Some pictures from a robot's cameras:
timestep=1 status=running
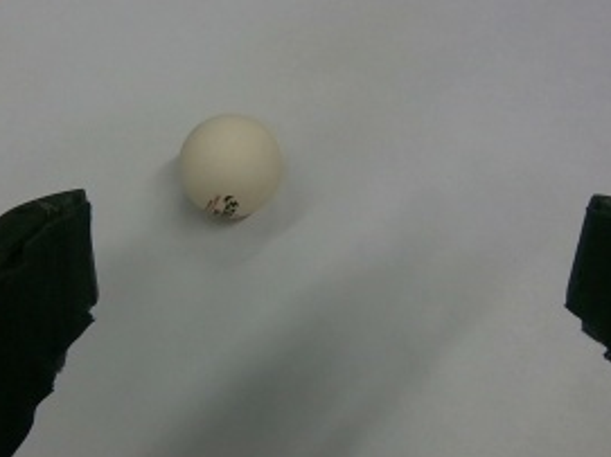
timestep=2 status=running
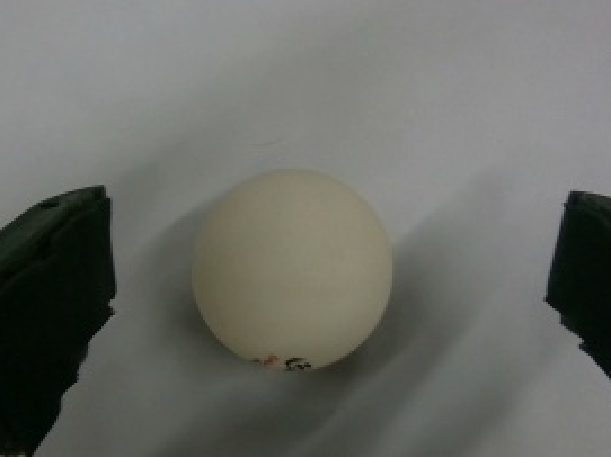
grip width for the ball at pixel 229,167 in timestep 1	0.040 meters.
